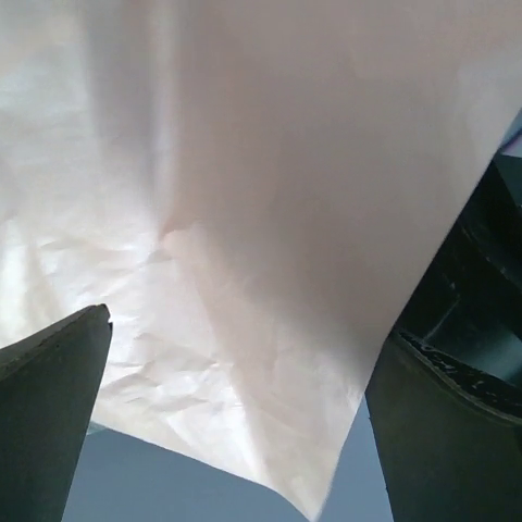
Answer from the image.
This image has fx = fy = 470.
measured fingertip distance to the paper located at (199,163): 8.7cm
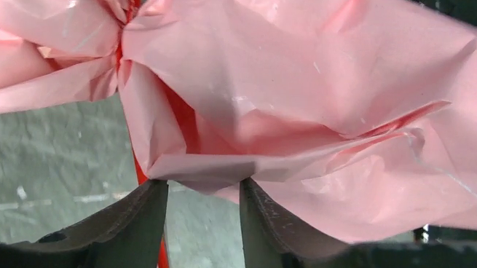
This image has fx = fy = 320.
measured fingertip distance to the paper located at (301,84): 6.4cm
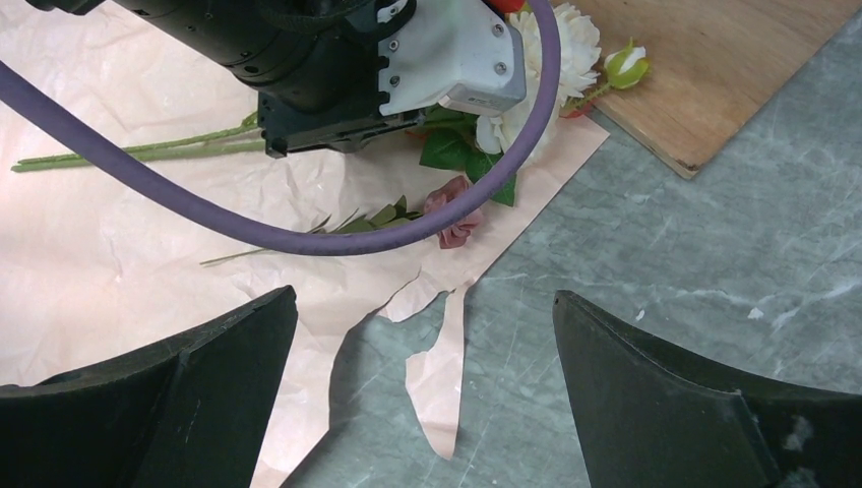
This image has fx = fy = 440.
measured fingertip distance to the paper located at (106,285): 34.6cm
